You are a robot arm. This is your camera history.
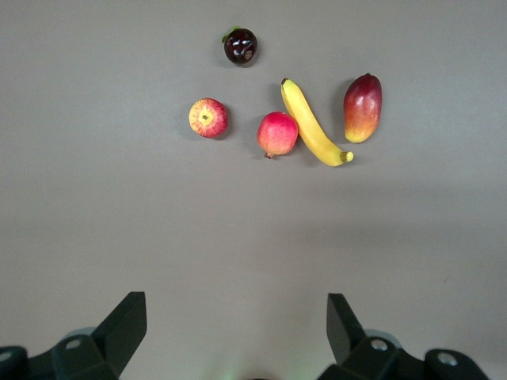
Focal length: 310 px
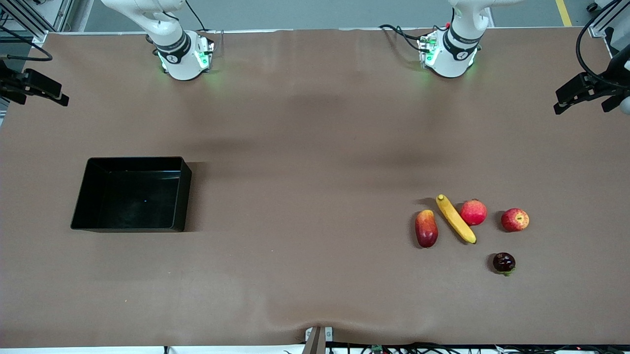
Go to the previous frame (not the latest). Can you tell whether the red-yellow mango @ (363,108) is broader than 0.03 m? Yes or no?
Yes.
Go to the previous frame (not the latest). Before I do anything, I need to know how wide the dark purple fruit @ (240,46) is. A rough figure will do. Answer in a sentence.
Measured across, the dark purple fruit @ (240,46) comes to 0.06 m.
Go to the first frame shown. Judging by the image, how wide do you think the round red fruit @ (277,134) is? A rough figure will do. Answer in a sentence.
From the image, the width of the round red fruit @ (277,134) is estimated at 0.07 m.
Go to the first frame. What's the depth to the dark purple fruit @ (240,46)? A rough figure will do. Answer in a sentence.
The depth at the dark purple fruit @ (240,46) is 0.54 m.
